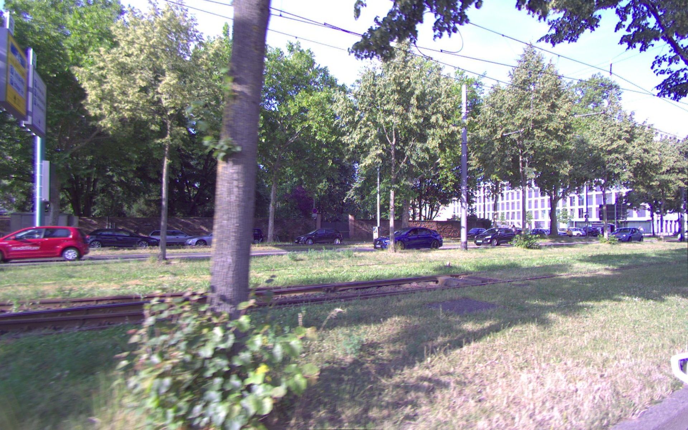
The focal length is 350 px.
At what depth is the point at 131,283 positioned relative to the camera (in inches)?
302

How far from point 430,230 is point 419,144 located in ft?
22.1

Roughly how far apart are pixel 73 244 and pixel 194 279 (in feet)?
35.1

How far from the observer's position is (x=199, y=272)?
9138 millimetres

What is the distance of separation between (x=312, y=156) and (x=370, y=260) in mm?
17346

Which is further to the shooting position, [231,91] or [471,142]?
[471,142]

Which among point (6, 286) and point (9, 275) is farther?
point (9, 275)

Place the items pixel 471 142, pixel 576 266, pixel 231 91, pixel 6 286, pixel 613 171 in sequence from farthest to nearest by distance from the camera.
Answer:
1. pixel 613 171
2. pixel 471 142
3. pixel 576 266
4. pixel 6 286
5. pixel 231 91

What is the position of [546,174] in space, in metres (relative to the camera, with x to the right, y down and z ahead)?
(20.99, -4.31, 36.96)

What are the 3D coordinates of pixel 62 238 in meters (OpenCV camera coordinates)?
(-11.99, 0.85, 14.91)

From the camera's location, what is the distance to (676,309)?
5620mm

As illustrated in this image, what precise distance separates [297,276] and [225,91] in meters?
6.35

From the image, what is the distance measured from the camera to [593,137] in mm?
27492

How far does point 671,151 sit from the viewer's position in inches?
1190

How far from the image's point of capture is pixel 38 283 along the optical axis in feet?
24.8

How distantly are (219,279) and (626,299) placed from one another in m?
8.16

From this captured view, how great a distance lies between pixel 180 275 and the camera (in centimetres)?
876

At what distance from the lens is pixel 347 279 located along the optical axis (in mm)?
8481

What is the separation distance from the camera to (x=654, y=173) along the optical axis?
104ft

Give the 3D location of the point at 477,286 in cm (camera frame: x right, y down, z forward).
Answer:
(281, 142, 756)

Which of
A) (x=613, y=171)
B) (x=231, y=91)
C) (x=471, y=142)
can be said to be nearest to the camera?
(x=231, y=91)

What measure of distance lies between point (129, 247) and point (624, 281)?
21932mm

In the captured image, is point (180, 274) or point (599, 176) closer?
point (180, 274)
